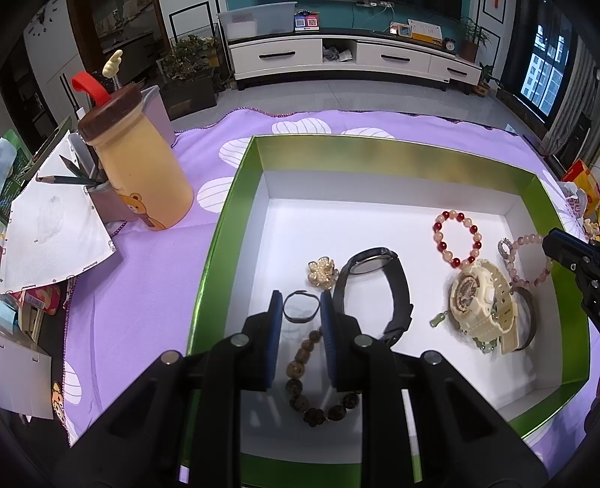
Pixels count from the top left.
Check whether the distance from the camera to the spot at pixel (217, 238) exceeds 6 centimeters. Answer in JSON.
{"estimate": true}
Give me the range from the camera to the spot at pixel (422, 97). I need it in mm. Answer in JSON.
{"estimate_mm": 1272}
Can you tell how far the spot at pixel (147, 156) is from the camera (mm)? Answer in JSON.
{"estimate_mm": 154}
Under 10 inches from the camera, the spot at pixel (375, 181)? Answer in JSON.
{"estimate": true}
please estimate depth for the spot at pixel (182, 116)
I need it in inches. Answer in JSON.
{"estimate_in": 49.4}
